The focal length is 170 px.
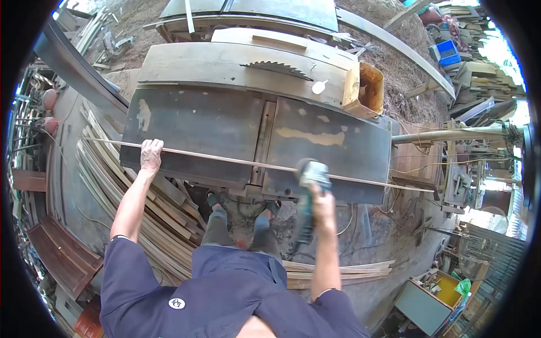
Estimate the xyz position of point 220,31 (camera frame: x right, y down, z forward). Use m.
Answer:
(-0.210, -0.559, 0.525)

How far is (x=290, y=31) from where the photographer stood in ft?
2.567

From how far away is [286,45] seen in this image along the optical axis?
0.579 m

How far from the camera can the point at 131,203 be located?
0.320 metres

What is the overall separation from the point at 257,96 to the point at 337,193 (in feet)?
1.604

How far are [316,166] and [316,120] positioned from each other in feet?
0.733

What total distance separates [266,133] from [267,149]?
5.9 centimetres

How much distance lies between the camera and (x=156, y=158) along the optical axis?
1.556ft

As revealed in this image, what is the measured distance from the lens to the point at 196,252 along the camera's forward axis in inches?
21.83

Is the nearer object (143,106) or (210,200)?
(143,106)

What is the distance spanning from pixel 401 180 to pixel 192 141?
194.2cm

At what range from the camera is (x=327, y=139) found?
0.646 meters

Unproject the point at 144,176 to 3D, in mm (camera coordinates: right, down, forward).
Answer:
(-382, 27, 418)

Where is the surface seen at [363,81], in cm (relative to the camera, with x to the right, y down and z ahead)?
(38.0, -35.5, 57.2)

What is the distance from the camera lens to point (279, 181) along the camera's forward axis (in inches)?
24.54

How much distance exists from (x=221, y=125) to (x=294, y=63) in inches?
14.79

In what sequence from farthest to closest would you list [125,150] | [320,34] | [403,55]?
[403,55]
[320,34]
[125,150]

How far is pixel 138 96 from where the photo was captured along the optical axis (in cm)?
51.7

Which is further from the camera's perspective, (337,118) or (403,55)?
(403,55)

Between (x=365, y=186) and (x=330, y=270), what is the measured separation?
0.431 meters

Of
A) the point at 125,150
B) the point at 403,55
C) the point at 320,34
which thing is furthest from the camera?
the point at 403,55

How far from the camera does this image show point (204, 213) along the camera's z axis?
1285mm

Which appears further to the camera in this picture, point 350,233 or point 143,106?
point 350,233
